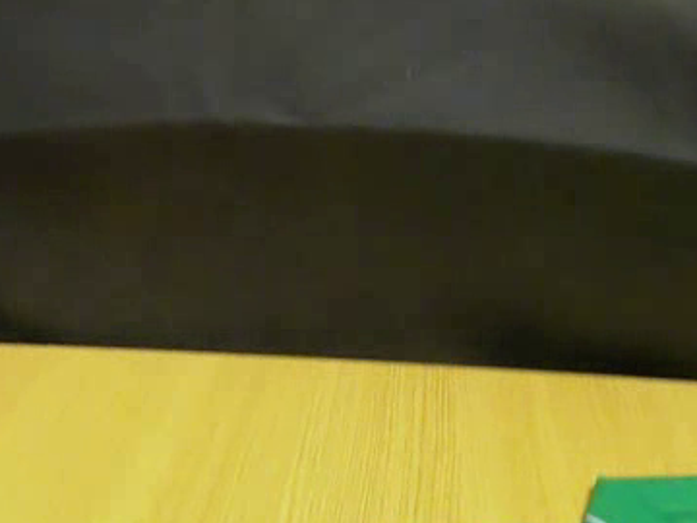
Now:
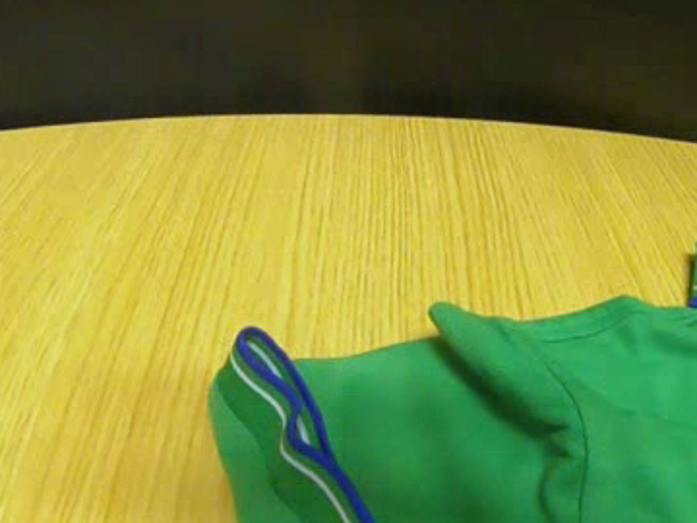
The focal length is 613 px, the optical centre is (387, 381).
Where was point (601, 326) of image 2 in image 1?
out of view
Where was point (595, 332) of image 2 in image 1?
out of view
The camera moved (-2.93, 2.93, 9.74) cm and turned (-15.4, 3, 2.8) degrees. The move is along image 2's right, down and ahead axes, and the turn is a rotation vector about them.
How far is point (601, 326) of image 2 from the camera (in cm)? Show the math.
Match in image 1: out of view, so can't triangulate
Estimated depth ≈ 19.1 cm
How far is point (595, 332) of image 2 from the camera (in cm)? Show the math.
Match in image 1: out of view, so can't triangulate
Estimated depth ≈ 19.0 cm
